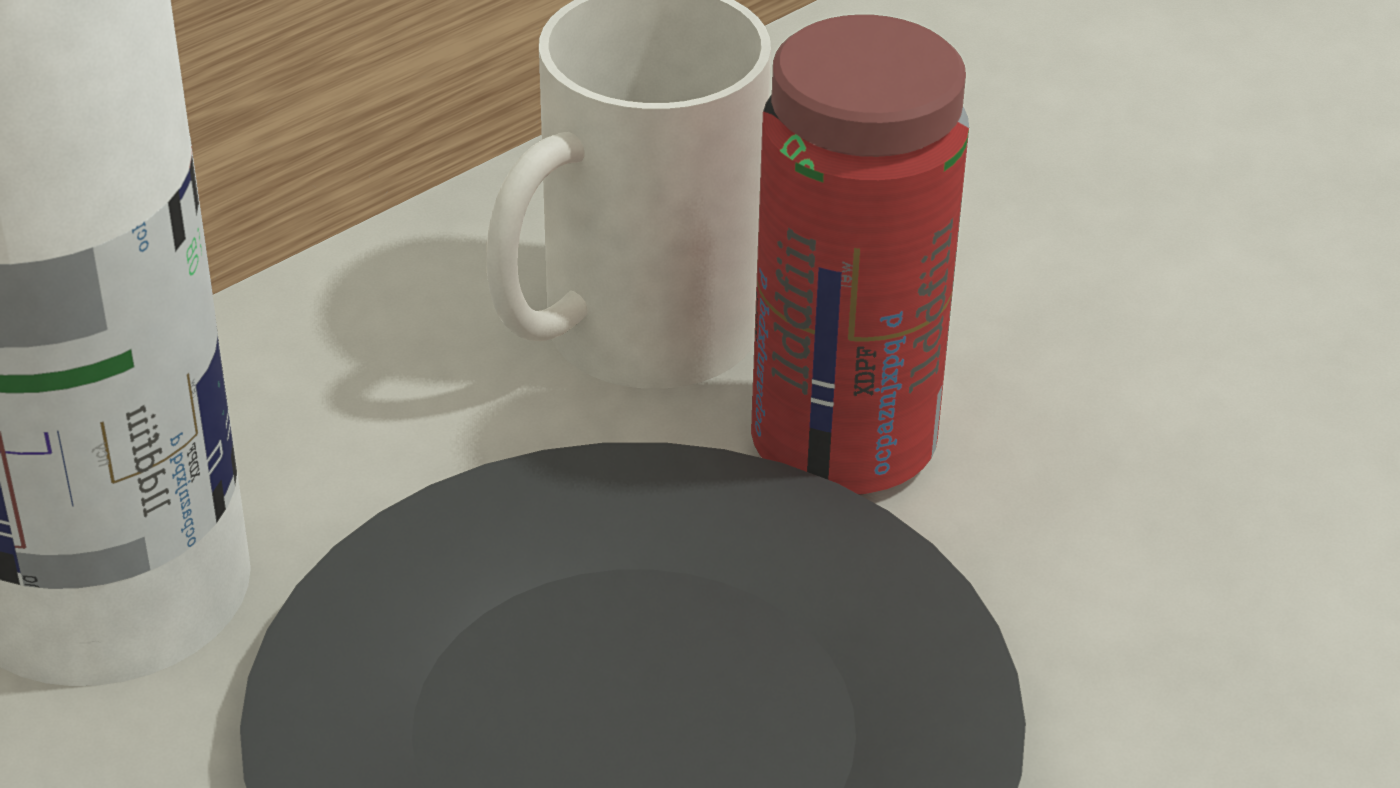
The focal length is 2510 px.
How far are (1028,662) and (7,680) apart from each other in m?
0.301

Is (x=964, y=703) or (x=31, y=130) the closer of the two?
(x=31, y=130)

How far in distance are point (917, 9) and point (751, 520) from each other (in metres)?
0.325

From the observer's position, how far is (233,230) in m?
1.965

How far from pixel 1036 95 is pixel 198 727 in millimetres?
431

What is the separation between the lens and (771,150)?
0.729 metres

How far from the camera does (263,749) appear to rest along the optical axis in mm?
698

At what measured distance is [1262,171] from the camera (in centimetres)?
94.1

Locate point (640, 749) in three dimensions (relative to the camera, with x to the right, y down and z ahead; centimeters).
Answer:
(-1.7, 10.1, 71.3)

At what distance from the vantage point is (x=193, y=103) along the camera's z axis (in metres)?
2.099

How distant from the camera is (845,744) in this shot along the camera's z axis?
71.5 cm

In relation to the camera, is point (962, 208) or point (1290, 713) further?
point (962, 208)

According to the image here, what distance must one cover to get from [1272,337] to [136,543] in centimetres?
39.5

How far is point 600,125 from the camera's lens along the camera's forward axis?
30.53 inches

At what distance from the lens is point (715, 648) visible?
743 millimetres

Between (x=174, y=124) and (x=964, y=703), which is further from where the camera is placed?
(x=964, y=703)

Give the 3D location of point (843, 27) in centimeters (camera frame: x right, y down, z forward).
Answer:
(4.2, -10.8, 73.8)
